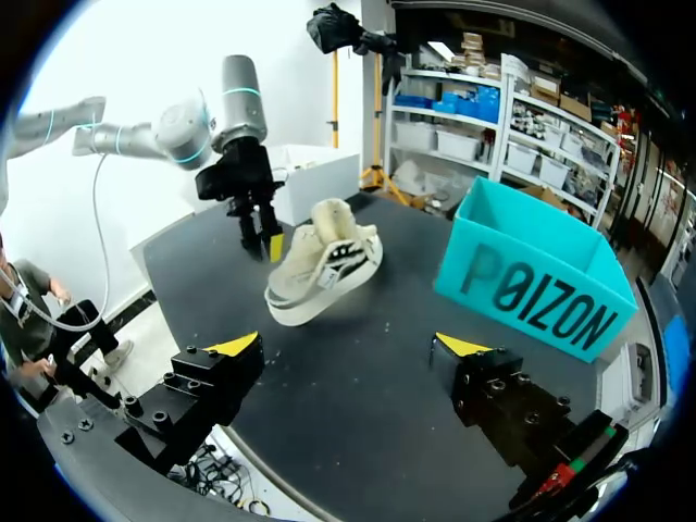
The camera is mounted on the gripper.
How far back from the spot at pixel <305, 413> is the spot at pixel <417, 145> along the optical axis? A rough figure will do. Depth difference is 185 centimeters.
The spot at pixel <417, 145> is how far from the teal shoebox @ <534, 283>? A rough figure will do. 222 centimeters or so.
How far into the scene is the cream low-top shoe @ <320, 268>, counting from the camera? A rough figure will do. Somewhere near 34 centimeters.
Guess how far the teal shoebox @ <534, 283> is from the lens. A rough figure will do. Roughly 26 centimeters.
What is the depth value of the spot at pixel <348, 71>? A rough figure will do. Approximately 169 centimeters.
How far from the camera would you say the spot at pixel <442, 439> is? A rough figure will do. It's roughly 20 centimeters from the lens.
